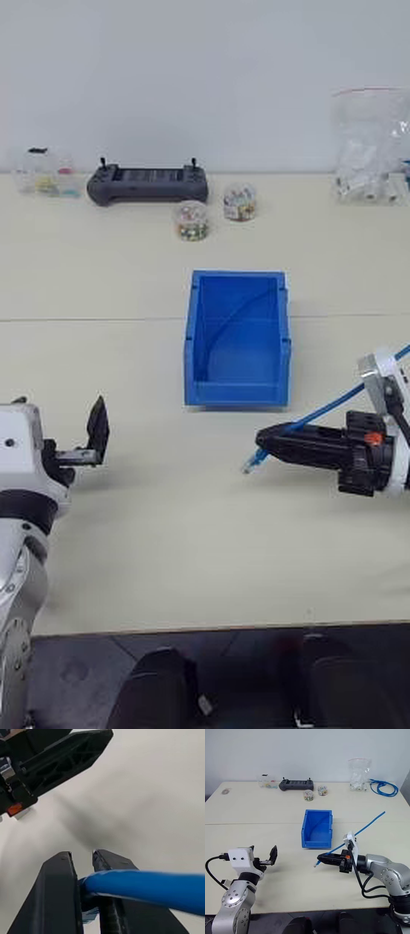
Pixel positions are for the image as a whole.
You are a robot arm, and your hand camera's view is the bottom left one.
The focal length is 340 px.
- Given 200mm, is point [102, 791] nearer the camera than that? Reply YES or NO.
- NO
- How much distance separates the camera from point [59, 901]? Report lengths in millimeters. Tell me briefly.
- From the lens, point [59, 901] is about 70mm away.
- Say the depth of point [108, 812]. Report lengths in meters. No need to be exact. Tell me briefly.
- The distance between the lens and point [108, 812] is 0.31m.
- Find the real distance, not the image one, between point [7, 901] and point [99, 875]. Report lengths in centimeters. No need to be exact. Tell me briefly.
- In the real scene, point [7, 901] and point [99, 875] are separated by 23cm, point to point.
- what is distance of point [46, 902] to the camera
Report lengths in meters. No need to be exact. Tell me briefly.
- Point [46, 902] appears at a camera distance of 0.07m.
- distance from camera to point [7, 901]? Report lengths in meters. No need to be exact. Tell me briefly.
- In camera coordinates, point [7, 901] has a depth of 0.29m.
